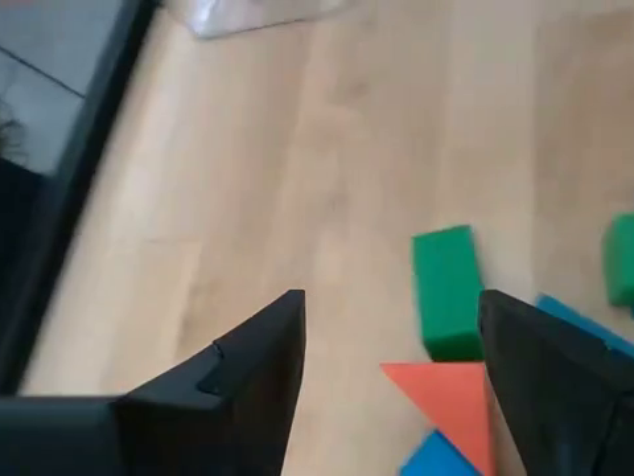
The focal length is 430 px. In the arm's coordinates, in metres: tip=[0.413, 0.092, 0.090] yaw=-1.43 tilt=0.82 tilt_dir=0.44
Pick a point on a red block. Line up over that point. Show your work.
Red block: pixel (445, 389)
Going straight down, the gripper lands at: (429, 358)
Gap right in the picture ≈ 0.005 m
Gap up in the picture ≈ -0.011 m
Picture right, in the arm's axes = (cos(yaw), sin(yaw)) = (cos(-1.43), sin(-1.43)) = (0.140, -0.990)
Picture up, in the arm's axes = (-sin(yaw), cos(yaw)) = (0.990, 0.140)
Move = gap right · picture right + gap up · picture up = 0.005 · (0.140, -0.990) + (-0.011) · (0.990, 0.140) = (-0.010, -0.006) m
Target = tip + move = (0.413, 0.092) + (-0.010, -0.006) = (0.403, 0.086) m
Length of the move = √((-0.010)² + (-0.006)²) = 0.012 m
Lined up already (within 0.02 m)? 0.012 < 0.02, so yes
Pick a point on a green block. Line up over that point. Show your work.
Green block: pixel (444, 291)
Going straight down, the gripper lands at: (429, 358)
Gap right in the picture ≈ 0.006 m
Gap up in the picture ≈ 0.030 m
Picture right, in the arm's axes = (cos(yaw), sin(yaw)) = (cos(-1.43), sin(-1.43)) = (0.140, -0.990)
Picture up, in the arm's axes = (-sin(yaw), cos(yaw)) = (0.990, 0.140)
Move = gap right · picture right + gap up · picture up = 0.006 · (0.140, -0.990) + 0.030 · (0.990, 0.140) = (0.031, -0.002) m
Target = tip + move = (0.413, 0.092) + (0.031, -0.002) = (0.444, 0.090) m
Length of the move = √(0.031² + (-0.002)²) = 0.031 m
Lined up already (within 0.02 m)? 0.031 ≥ 0.02, so no
